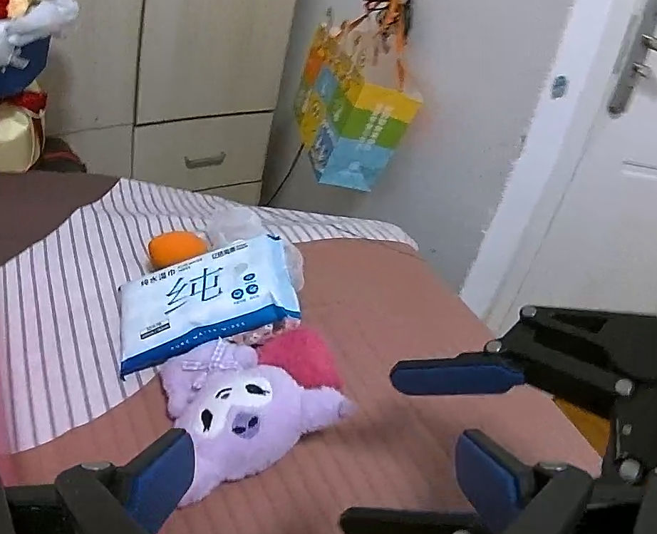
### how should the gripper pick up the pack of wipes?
Grip it gently by the sides so the soft pack isn't crushed or torn.

### For this image, determine the depth of the wardrobe seen at (200, 3). In mm, please.
942

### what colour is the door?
The door is white.

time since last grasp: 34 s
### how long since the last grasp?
34 s

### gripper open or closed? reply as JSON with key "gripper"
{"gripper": "open"}

